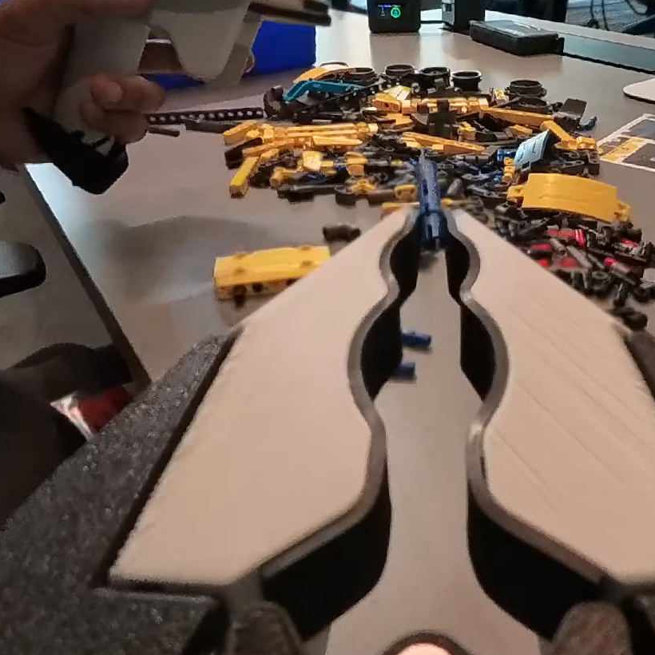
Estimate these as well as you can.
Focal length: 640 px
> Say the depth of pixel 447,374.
25.1 centimetres.
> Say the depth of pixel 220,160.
48.4 centimetres.
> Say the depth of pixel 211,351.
9.9 centimetres.
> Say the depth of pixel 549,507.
6.9 centimetres.
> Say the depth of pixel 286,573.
6.9 centimetres.
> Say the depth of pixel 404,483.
20.9 centimetres.
